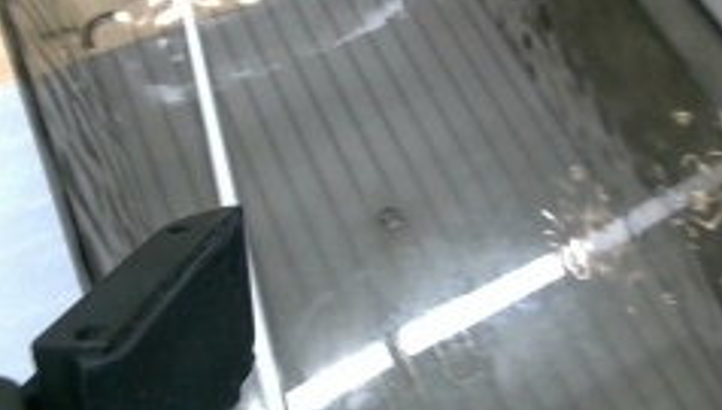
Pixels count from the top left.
[request] Given the spot at 313,123 and the spot at 289,359, return the one closer to the camera.
[reply] The spot at 289,359 is closer.
[request] What's the camera's distance to the spot at 414,226?
[reply] Looks like 0.225 m.
[request] Say the depth of the spot at 653,34.
[reply] About 0.168 m.
[request] Please determine how far apart the spot at 414,226 and the spot at 313,123 are.
[reply] It's about 0.054 m.
